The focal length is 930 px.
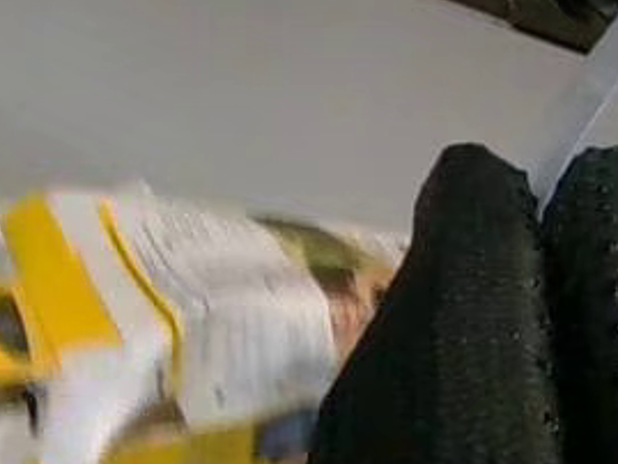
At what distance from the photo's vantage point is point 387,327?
0.229 ft

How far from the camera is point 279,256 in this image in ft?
1.030

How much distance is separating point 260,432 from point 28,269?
81 millimetres

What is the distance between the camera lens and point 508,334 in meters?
0.065

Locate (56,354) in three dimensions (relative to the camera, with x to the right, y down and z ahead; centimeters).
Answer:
(-6.3, 3.0, 25.5)

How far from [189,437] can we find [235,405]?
14mm

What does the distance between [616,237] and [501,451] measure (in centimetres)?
2.3

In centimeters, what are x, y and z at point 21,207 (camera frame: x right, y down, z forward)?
(-8.6, -0.9, 30.1)

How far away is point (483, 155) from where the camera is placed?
0.294 feet

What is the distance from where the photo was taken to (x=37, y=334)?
0.858ft

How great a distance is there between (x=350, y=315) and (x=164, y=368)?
0.202 ft

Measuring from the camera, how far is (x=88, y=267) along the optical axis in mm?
283

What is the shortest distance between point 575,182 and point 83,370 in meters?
0.188

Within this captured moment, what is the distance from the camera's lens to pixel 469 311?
66 mm

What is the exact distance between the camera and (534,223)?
8.0 centimetres

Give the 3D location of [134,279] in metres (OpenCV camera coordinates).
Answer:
(-0.049, 0.013, 0.285)

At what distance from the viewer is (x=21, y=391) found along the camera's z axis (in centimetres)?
25.4

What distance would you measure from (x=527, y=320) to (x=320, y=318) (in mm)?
221
